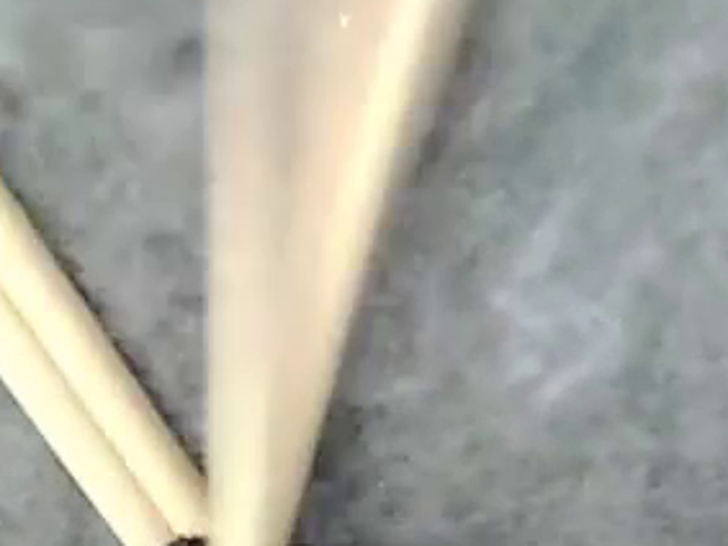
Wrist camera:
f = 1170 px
The range from the camera to the surface at (50,245) is 0.110 m.
The distance from the surface at (11,235) to the surface at (479,52) is 0.045 m.
The surface at (479,52) lies at roughly 0.103 m from the camera.
The estimated depth of the surface at (181,32) from the camera is 0.103 m.
From the viewpoint of this photo, the surface at (724,45) is 0.103 m away.
